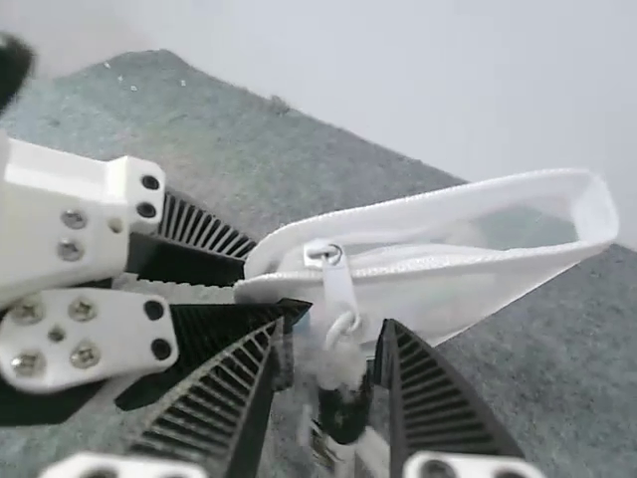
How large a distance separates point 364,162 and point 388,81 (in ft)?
0.302

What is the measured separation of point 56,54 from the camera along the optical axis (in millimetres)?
801

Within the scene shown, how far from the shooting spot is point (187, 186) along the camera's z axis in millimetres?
442

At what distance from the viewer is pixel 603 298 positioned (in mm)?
385

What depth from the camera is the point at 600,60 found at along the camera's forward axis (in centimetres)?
37.5

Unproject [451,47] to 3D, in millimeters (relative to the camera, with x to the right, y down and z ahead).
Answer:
(120, -187, 438)

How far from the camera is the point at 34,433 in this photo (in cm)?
27.0

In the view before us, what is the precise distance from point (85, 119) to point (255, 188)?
0.755ft

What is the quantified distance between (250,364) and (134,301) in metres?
0.034

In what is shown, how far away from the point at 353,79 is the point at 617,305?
0.347m

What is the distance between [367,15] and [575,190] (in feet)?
1.233

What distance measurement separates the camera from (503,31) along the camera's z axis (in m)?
0.405

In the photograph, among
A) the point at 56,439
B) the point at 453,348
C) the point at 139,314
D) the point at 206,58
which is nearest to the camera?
the point at 139,314

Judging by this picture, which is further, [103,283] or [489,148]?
[489,148]

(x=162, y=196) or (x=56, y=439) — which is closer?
(x=162, y=196)

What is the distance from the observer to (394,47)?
46.8cm

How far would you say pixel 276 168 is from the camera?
0.476 metres

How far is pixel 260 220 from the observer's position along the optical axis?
41.7 centimetres

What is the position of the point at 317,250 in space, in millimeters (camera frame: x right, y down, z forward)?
(-3, 3, 138)

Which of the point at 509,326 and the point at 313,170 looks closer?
the point at 509,326

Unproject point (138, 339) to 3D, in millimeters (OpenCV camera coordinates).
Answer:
(-46, 24, 110)

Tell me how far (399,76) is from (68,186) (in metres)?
0.428

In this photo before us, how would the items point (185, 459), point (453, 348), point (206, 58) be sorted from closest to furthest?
point (185, 459) → point (453, 348) → point (206, 58)
